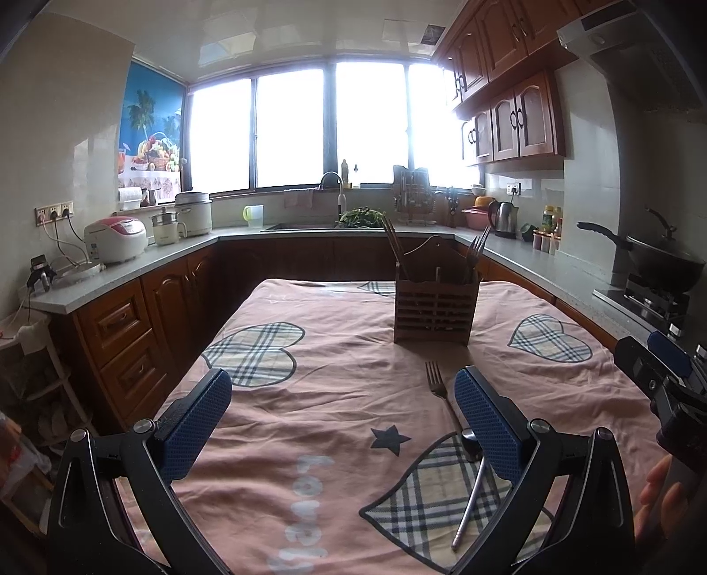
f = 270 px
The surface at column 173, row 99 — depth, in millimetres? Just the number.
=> 1618
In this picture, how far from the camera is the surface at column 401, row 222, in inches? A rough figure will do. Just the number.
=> 73
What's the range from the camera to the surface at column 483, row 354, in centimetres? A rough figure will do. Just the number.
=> 42
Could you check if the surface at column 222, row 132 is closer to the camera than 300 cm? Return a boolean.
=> true
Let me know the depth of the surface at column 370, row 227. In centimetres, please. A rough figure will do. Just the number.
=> 165
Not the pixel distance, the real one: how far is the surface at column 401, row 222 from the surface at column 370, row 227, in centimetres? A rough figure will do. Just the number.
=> 33
